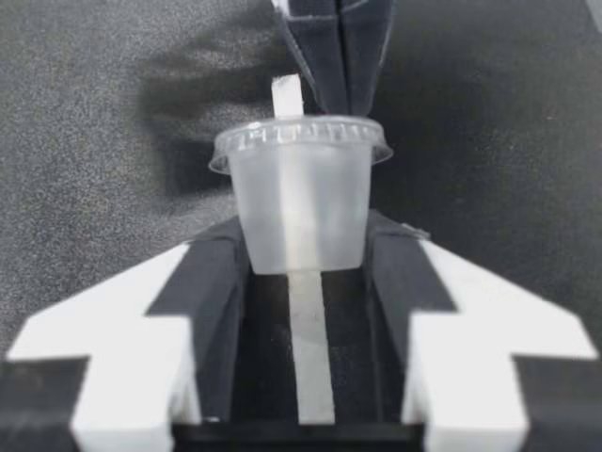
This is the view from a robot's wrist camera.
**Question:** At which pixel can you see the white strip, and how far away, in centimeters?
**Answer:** (310, 358), 15 centimetres

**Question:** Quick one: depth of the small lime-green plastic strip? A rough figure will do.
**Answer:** No small lime-green plastic strip in this image

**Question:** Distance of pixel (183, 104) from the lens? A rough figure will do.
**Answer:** About 18 centimetres

